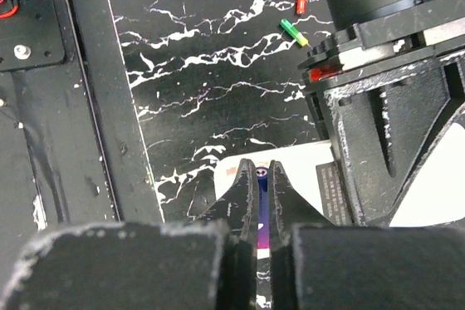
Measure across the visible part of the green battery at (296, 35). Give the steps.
Actual span ≈ 4.5 cm
Opposite edges: (281, 20), (306, 45)
Apparent span = √((306 − 281)² + (45 − 20)²) = 35 px
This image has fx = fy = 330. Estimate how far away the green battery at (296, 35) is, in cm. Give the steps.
Depth = focal length × actual span / apparent span = 330 × 4.5 / 35 = 42.4 cm
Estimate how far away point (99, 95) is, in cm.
34.8
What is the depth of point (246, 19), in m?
0.412
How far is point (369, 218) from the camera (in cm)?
16.0
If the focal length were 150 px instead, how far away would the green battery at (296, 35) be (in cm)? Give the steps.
Depth = focal length × actual span / apparent span = 150 × 4.5 / 35 = 19.3 cm
